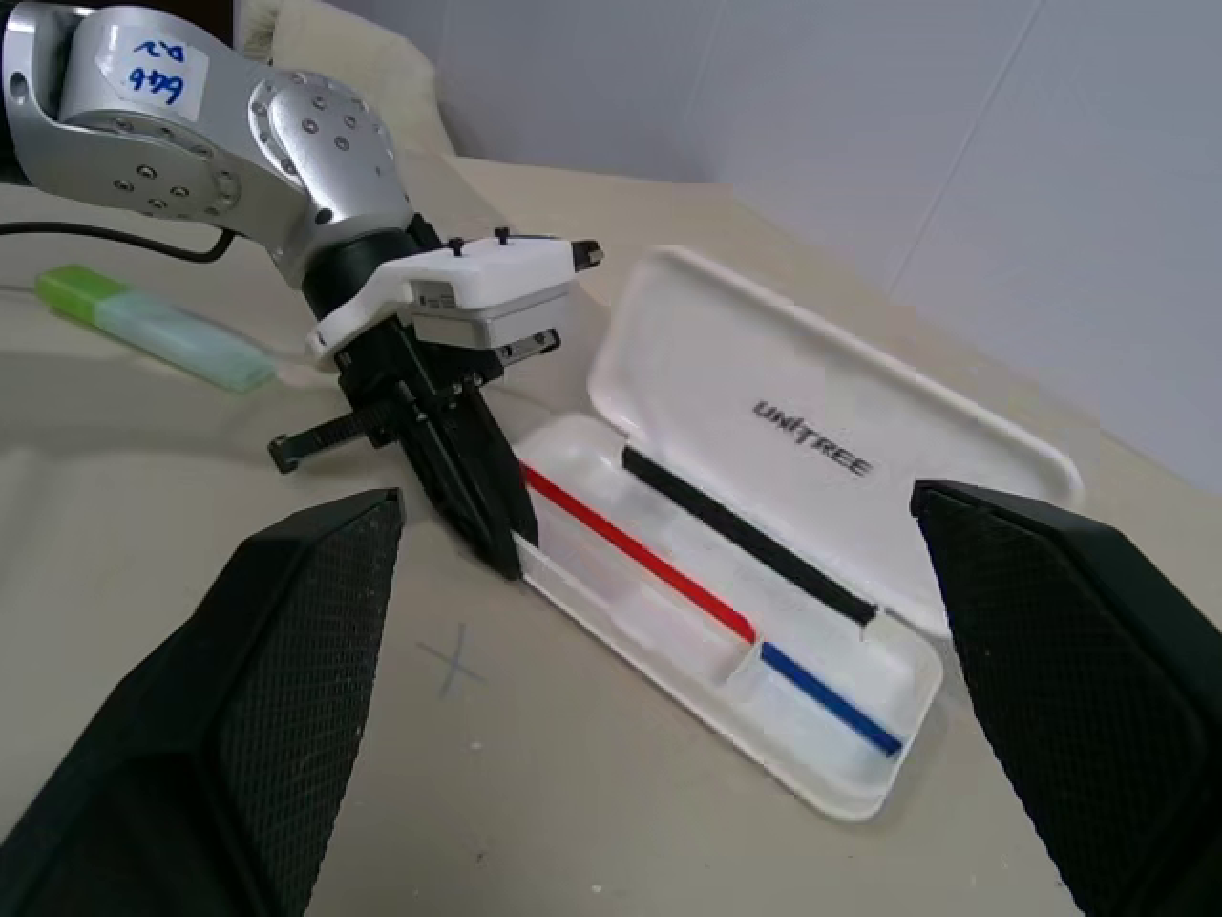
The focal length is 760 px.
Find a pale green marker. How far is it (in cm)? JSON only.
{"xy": [149, 323], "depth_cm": 33.8}
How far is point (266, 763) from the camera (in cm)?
6.3
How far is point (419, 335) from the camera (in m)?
0.261
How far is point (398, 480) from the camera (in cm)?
32.0
